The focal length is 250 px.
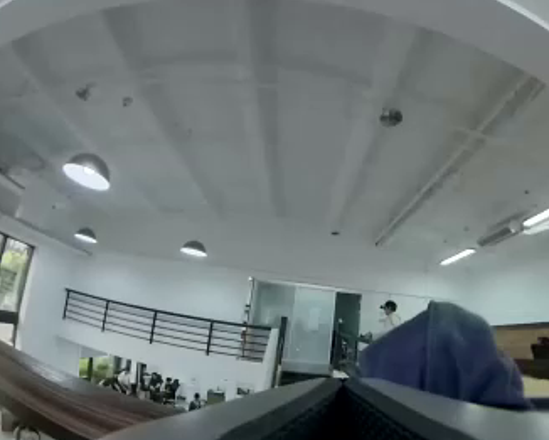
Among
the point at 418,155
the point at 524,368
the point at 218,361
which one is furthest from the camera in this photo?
the point at 218,361

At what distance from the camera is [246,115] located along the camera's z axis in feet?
11.715

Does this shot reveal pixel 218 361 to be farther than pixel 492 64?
Yes

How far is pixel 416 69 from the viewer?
226.8 cm

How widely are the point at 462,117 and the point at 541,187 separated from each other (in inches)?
82.21

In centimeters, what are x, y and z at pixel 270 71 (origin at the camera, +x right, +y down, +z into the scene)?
(-11.0, -173.6, 288.3)

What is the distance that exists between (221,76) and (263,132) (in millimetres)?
1062

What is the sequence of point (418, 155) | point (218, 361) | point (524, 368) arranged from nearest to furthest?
point (524, 368) → point (418, 155) → point (218, 361)

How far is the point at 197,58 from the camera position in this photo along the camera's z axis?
2.834 metres

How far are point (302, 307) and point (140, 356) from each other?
4.872m

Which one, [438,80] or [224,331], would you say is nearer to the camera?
[438,80]

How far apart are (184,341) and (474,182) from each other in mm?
7189

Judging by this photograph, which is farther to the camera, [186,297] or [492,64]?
[186,297]

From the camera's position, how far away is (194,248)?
5343 mm

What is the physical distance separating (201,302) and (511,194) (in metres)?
7.309

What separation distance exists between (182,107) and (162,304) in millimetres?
5045

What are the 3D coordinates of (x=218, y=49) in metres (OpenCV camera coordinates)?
(-0.698, -1.892, 2.706)

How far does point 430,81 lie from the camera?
2309 mm

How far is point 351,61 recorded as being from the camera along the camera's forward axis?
2490 mm

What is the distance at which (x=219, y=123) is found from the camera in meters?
3.851

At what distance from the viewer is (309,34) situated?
2352mm

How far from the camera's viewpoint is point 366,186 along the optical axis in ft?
14.689

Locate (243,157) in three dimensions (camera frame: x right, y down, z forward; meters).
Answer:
(-0.554, -1.080, 4.529)
